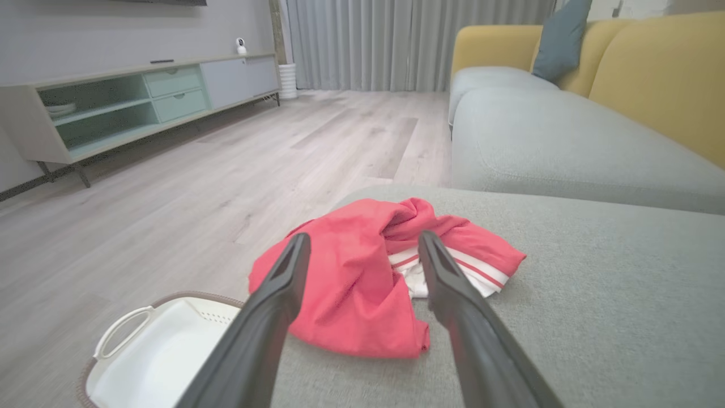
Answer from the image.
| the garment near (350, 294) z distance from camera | 231 millimeters |
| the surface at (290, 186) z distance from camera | 1315 millimeters |
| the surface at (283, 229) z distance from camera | 1019 millimeters |
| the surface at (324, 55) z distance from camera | 3586 millimeters |
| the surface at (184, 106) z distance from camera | 1840 millimeters |
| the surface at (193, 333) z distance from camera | 542 millimeters |
